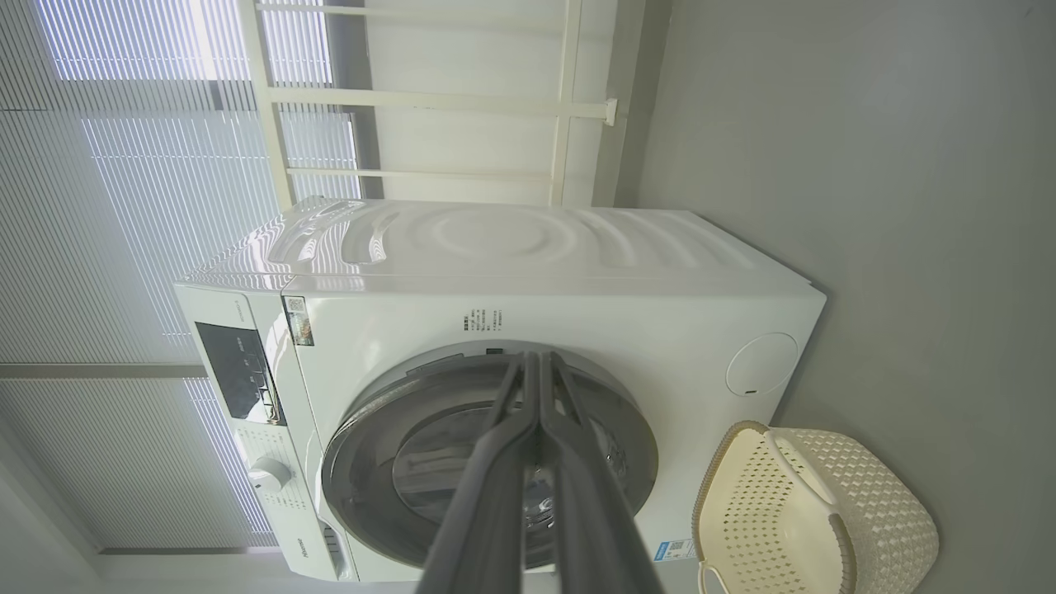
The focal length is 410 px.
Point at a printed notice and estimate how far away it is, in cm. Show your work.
Location: (482, 320)
Edges: (462, 320), (502, 320)
Apparent size = 502 − 462 = 40 px
Real size ≈ 4.8 cm
Depth = focal length × real size / apparent size = 410 × 4.8 / 40 = 49.2 cm
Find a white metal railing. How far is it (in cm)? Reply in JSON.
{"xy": [563, 108], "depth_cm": 120.8}
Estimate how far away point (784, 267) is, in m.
0.629
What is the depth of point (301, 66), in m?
1.188
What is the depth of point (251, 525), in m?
2.131
